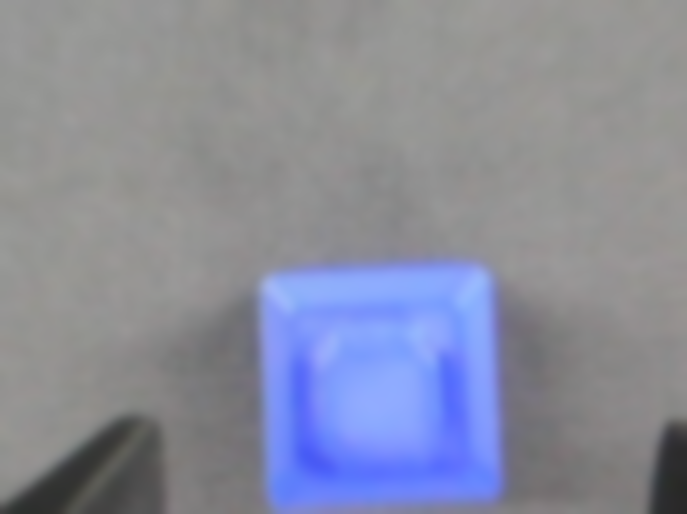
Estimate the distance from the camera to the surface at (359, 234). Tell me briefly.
9.9 inches.
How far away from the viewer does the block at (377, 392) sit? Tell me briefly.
Approximately 6.6 inches.
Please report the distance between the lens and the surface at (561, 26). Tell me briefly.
9.8 inches, roughly.
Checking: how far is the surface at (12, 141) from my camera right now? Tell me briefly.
Estimated at 10.0 inches.
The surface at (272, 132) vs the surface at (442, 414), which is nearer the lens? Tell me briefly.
Should be the surface at (442, 414).
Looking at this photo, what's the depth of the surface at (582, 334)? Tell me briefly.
Maybe 9.8 inches.
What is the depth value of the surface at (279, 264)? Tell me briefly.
Close to 9.9 inches.
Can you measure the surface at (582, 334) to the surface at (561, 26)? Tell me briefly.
Best guess: 3.3 inches.
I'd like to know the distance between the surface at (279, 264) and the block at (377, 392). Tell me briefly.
Straight line: 3.5 inches.
